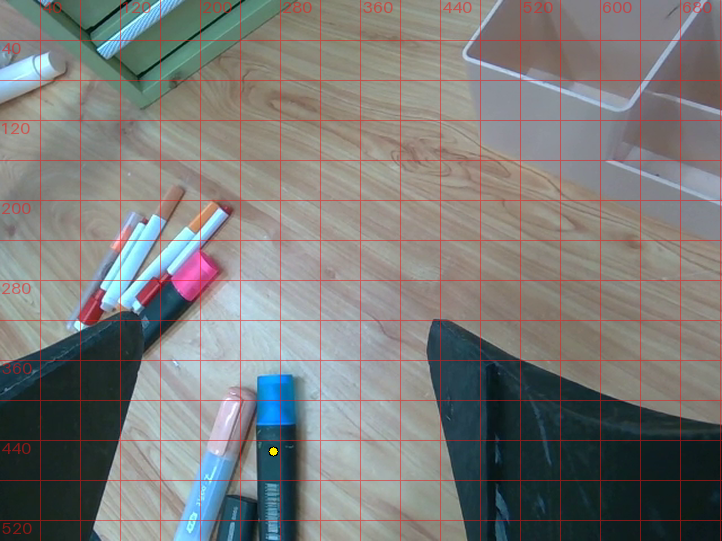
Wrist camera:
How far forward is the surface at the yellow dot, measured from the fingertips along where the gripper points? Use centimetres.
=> About 2.5 centimeters.
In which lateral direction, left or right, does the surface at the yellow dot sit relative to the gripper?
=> Left.
